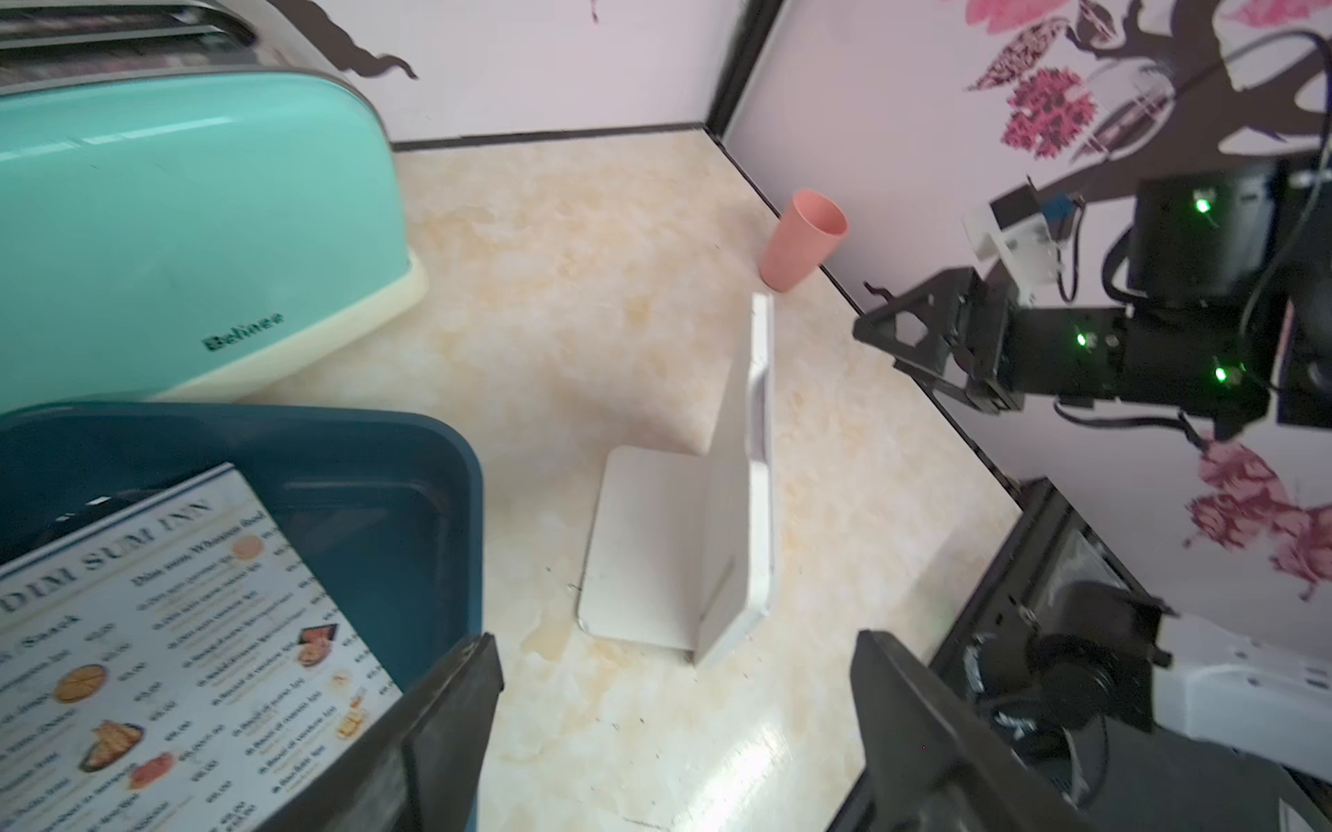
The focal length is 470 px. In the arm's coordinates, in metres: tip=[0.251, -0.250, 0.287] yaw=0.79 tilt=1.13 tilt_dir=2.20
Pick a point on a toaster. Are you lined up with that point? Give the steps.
Toaster: pixel (205, 252)
Spot straight below the gripper: (531, 730)
Offset right in the image ≈ -0.225 m
Offset up in the image ≈ 0.197 m
Image right, in the arm's axes = (cos(yaw), sin(yaw)) = (cos(0.79), sin(0.79)) = (0.704, 0.710)
Image up, in the arm's axes = (-sin(yaw), cos(yaw)) = (-0.710, 0.704)
Move = offset right * image right + offset up * image up = -0.225 * (0.704, 0.710) + 0.197 * (-0.710, 0.704) = (-0.298, -0.021) m
New position = tip + move = (0.251, -0.250) + (-0.298, -0.021) = (-0.047, -0.271) m
Distance to move = sqrt((-0.298)^2 + (-0.021)^2) = 0.299 m
Lined up (within 0.02 m)? 0.299 >= 0.02, so no
